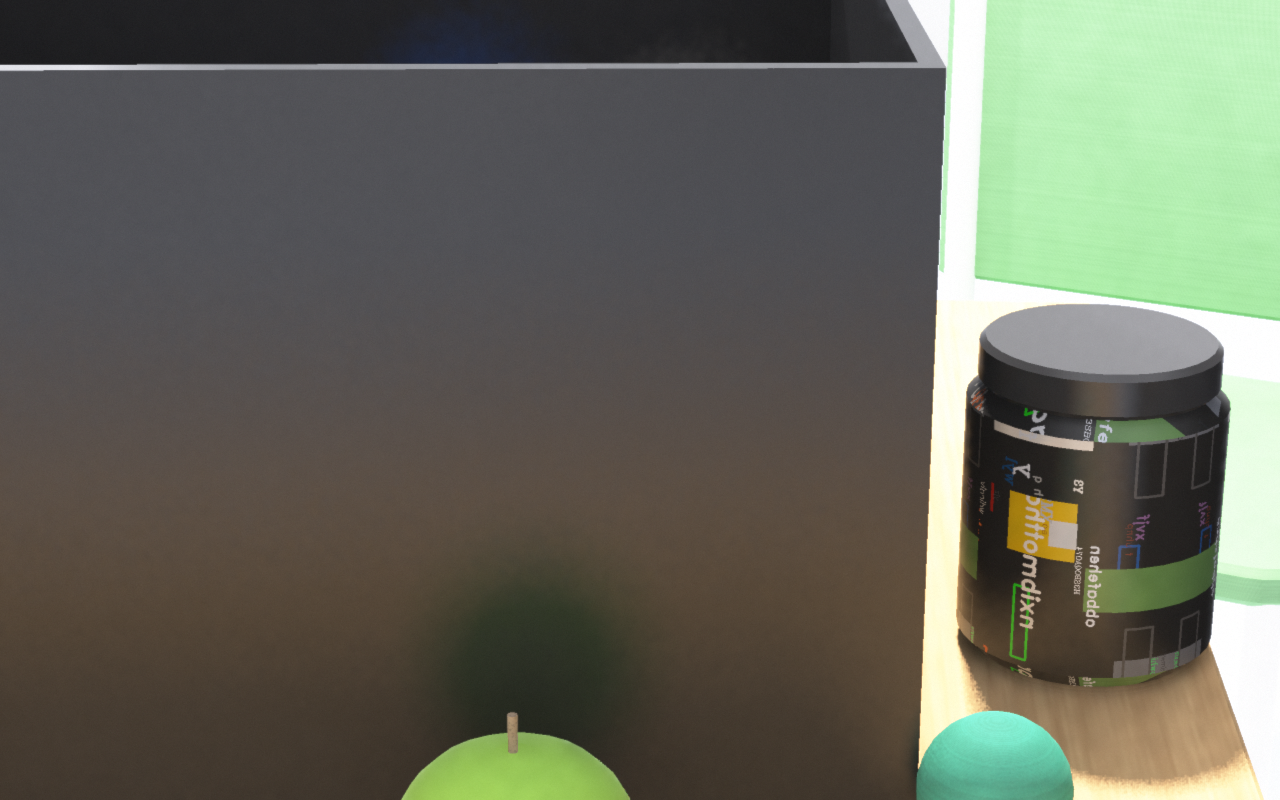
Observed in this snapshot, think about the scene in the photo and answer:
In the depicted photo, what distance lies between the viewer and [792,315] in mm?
622

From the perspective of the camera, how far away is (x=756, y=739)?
663 mm

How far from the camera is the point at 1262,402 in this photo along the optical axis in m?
2.034

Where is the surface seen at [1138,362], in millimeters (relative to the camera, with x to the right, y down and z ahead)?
(153, -12, 741)

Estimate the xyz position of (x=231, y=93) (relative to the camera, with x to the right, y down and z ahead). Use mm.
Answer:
(-102, -77, 602)

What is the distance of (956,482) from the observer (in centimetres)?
93.2

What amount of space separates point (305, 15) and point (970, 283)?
4.419 feet

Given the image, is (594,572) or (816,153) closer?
(816,153)

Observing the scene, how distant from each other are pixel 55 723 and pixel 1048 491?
304 millimetres

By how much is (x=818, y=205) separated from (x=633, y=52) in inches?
11.74

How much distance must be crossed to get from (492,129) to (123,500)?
0.142m

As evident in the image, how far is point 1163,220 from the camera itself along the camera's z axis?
2072 mm

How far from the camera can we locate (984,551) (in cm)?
76.8

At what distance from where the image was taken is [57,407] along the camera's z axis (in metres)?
0.631

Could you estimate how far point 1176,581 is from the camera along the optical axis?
2.472 feet

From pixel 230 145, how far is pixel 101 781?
18.6 cm

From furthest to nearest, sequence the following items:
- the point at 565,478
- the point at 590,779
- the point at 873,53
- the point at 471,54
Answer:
1. the point at 471,54
2. the point at 873,53
3. the point at 565,478
4. the point at 590,779

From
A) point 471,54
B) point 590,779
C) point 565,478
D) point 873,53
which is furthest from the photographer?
point 471,54

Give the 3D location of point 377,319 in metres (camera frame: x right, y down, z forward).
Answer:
(-0.068, -0.021, 0.622)

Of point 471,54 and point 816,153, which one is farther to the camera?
point 471,54

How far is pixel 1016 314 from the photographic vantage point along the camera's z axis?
787 mm

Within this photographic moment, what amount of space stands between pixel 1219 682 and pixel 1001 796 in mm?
159

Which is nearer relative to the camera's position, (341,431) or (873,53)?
(341,431)
